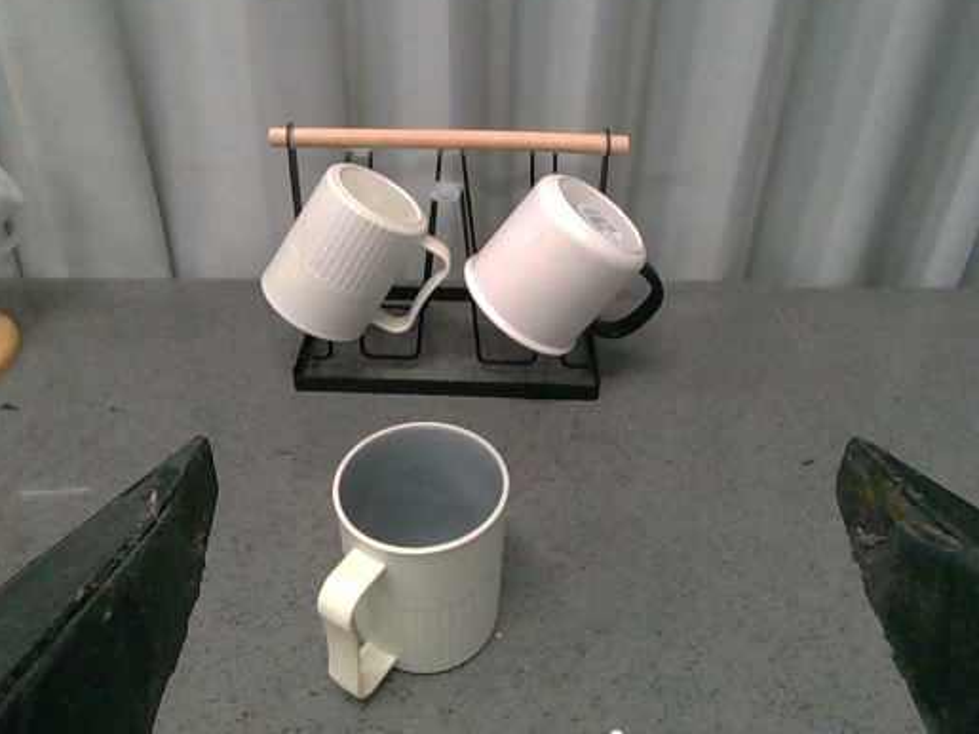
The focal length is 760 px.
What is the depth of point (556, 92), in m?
0.636
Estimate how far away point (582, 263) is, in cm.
46.4
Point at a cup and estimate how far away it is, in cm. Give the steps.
Position in the image: (407, 601)
Endpoints: (402, 669), (424, 423)
Size in pixels = √((424 − 402)² + (669 − 423)²) = 247 px
True size ≈ 12.0 cm
Distance = focal length × true size ÷ size in pixels = 760 × 12.0 ÷ 247 = 36.9 cm
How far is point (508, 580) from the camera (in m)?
0.420
